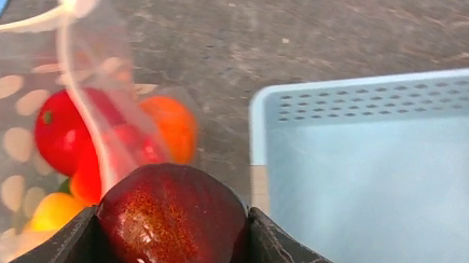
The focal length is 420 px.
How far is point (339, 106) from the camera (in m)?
0.359
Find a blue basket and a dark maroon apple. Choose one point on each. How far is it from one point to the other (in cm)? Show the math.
Blue basket: at (383, 171), depth ≈ 38.1 cm
Dark maroon apple: at (171, 249), depth ≈ 11.3 cm
Difference in the image plane ≈ 18.9 cm
Depth difference = 38.1 − 11.3 = 26.8 cm
Straight-line distance = √(difference in the image plane² + depth difference²) = √(18.9² + 26.8²) = 32.8 cm
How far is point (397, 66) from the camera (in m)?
0.406
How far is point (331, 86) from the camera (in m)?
0.325
